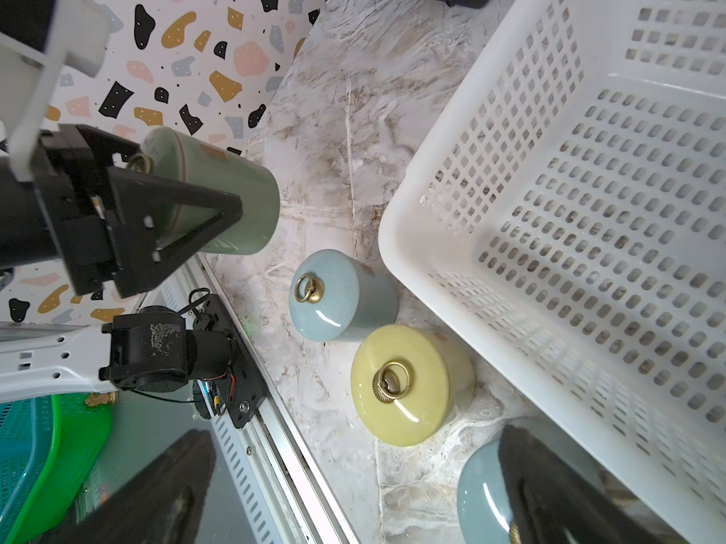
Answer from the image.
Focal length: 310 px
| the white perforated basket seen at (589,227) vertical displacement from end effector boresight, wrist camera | Up 8 mm |
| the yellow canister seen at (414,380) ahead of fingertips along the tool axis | 91 mm |
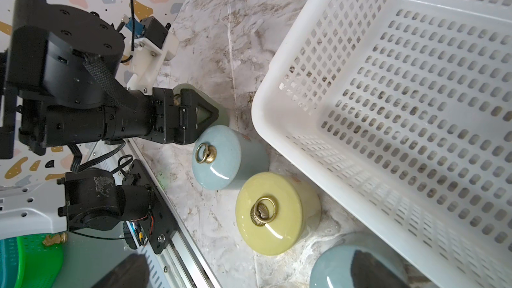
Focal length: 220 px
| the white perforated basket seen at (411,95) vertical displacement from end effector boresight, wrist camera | Up 19 mm |
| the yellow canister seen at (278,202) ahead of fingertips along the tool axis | 105 mm |
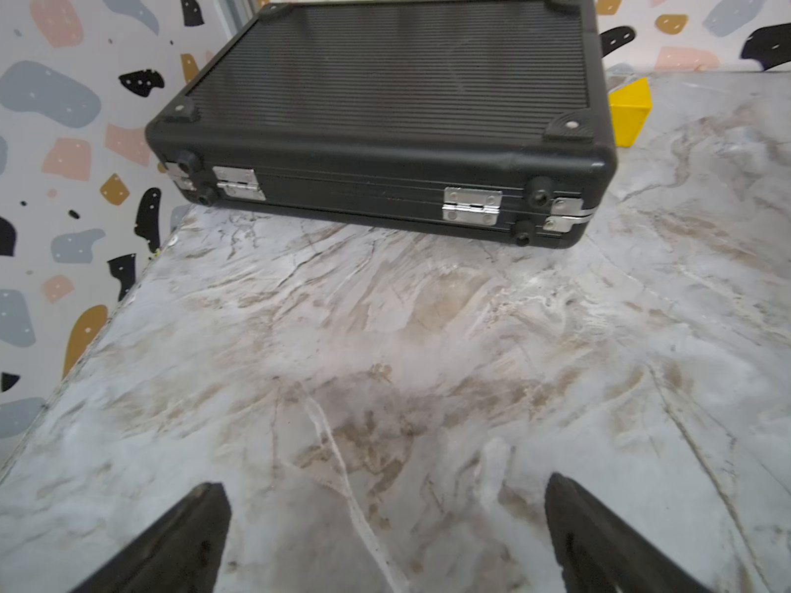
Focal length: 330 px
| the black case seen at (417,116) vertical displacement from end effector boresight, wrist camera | Up 94 mm |
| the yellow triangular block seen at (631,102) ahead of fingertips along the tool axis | 216 mm |
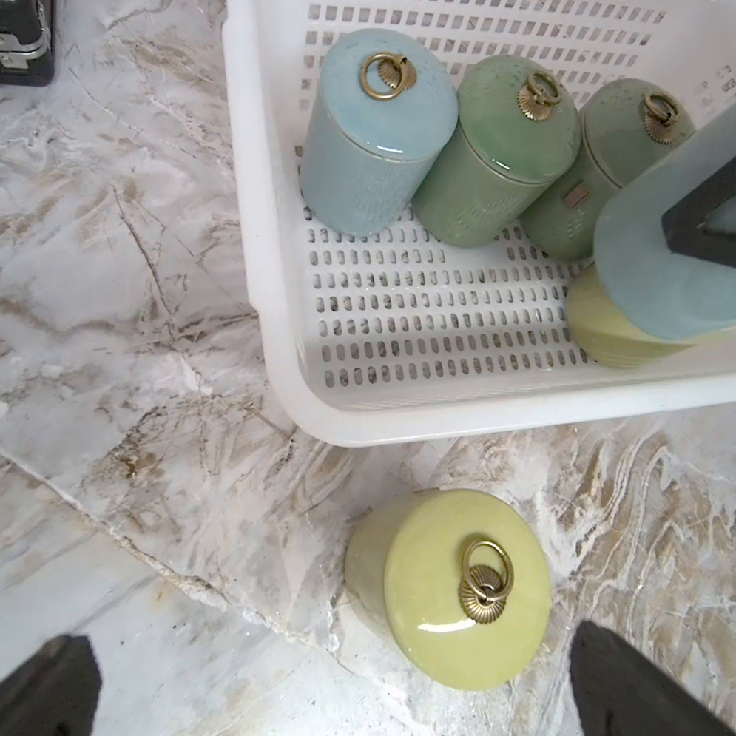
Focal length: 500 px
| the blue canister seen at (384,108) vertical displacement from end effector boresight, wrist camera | Up 86 mm |
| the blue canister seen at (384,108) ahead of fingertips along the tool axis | 224 mm |
